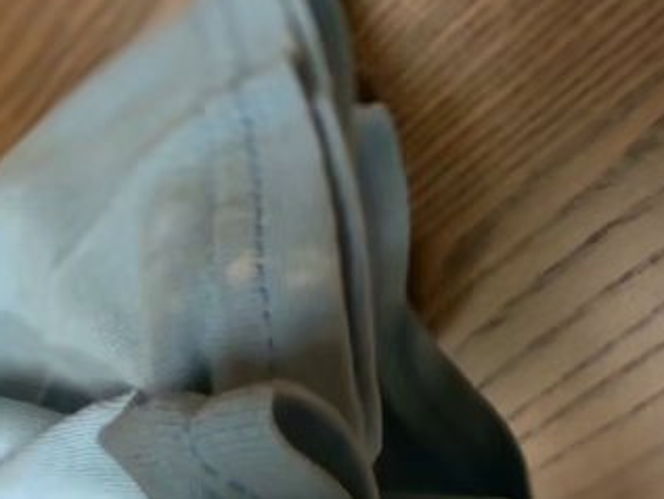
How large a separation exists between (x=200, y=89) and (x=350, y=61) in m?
0.033

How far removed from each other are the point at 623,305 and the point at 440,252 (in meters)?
0.043

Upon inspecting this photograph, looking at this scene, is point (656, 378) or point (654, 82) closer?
point (654, 82)

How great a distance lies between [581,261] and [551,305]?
13 millimetres

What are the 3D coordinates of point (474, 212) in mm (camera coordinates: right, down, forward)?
(32, -8, 160)

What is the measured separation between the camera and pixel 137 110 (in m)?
0.151

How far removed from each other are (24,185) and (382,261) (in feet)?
0.300

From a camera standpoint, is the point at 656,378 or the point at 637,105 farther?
the point at 656,378

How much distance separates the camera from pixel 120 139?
0.152m

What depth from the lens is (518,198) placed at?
15.8 centimetres

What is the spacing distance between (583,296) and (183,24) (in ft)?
0.362

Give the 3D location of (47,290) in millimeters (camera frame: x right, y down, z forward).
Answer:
(-75, 11, 172)

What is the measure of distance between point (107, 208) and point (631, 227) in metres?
0.119

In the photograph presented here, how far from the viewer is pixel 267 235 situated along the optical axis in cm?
12.9

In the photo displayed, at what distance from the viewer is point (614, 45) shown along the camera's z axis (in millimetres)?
144

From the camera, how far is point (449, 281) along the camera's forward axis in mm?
167

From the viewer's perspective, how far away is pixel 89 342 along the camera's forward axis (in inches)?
6.71

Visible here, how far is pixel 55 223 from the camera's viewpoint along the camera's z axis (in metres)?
0.165

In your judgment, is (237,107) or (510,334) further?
(510,334)

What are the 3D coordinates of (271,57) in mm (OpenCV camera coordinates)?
(-13, -39, 140)

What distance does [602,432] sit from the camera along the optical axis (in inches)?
6.94
